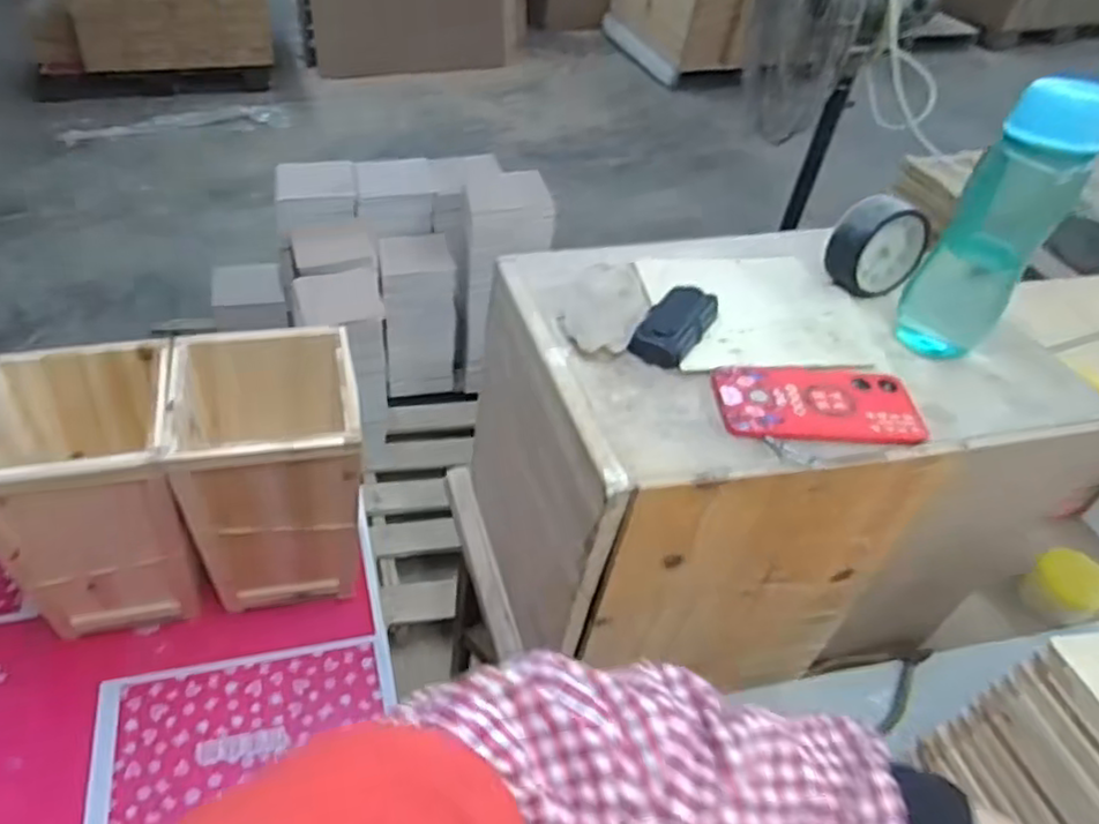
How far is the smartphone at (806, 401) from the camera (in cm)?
63.7
